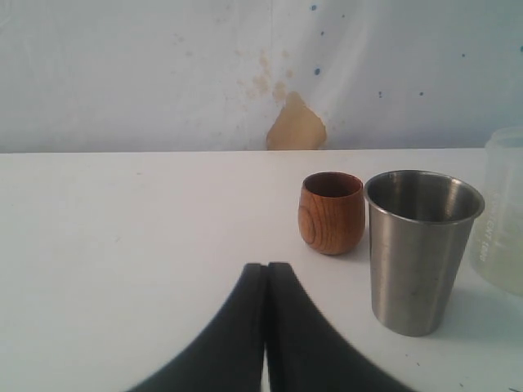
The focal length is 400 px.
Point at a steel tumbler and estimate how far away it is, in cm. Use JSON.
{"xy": [421, 244], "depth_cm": 29.4}
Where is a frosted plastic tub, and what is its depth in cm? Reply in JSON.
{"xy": [507, 212], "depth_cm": 36.3}
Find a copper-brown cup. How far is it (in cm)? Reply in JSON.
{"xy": [330, 212], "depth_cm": 40.6}
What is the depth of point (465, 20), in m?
0.644
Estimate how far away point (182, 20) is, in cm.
66.1
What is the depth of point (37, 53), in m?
0.694
